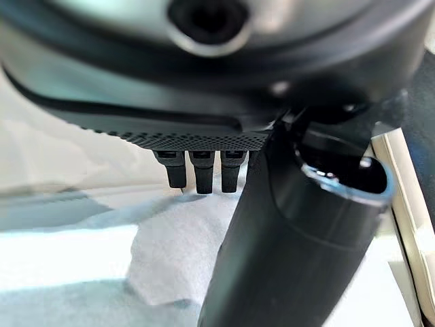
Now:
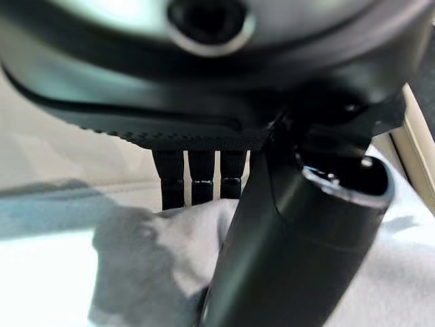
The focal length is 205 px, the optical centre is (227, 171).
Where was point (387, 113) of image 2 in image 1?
on the gripper
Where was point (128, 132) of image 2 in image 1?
on the gripper
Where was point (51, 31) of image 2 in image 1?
on the gripper
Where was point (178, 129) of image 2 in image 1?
on the gripper
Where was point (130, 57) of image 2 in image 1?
on the gripper
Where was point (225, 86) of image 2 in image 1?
on the gripper
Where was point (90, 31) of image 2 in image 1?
on the gripper
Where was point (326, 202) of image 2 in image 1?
on the gripper
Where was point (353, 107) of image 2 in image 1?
on the gripper
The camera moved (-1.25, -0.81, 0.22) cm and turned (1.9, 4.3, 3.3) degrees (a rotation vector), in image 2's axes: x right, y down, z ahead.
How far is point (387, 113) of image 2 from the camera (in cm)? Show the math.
Match in image 1: it moves with the camera, so can't triangulate
Depth by eye ≈ 6.3 cm
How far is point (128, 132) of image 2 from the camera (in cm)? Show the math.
Match in image 1: it moves with the camera, so can't triangulate
Depth by eye ≈ 6.8 cm
